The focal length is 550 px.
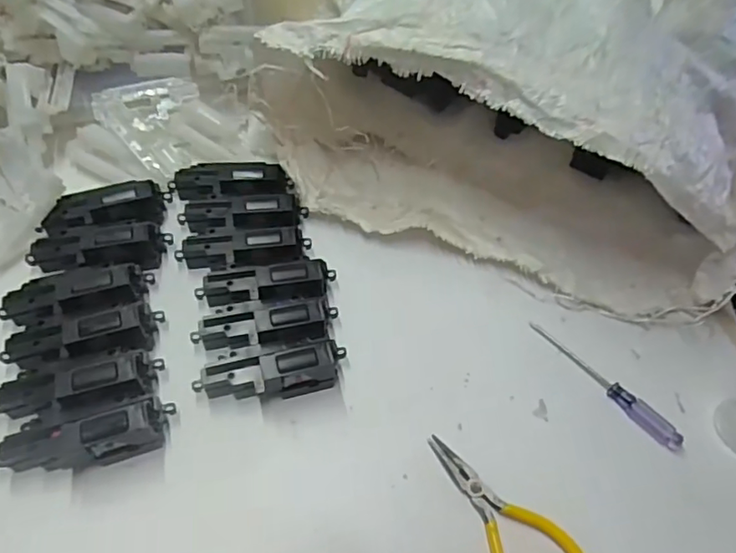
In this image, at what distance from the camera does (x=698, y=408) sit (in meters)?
0.40

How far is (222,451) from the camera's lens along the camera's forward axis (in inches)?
14.81

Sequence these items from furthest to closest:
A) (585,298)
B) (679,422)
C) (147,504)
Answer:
(585,298) > (679,422) > (147,504)

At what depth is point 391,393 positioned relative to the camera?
40.9cm

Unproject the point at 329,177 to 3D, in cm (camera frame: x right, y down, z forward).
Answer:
(-3.5, -9.0, 50.1)

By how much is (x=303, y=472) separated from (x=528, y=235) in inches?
10.43

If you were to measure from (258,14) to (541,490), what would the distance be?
1.504 ft

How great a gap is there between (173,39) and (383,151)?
0.23 meters

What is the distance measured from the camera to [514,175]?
500 mm

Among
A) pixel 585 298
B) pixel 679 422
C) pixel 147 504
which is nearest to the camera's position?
pixel 147 504

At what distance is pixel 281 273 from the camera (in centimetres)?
41.5

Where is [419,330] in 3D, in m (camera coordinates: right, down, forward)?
(0.041, 0.044, 0.440)

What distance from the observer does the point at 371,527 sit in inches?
14.02

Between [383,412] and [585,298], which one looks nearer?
[383,412]

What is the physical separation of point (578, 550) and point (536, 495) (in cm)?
3.9

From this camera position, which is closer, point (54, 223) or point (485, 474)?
point (485, 474)

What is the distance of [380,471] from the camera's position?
0.38m

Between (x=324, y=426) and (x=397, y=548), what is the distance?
93 millimetres

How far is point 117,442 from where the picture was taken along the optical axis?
1.147 feet

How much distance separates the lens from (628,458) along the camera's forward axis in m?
0.38

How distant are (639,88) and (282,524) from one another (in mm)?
387

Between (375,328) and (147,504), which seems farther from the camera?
(375,328)

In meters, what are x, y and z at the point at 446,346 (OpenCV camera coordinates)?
(0.061, 0.055, 0.431)
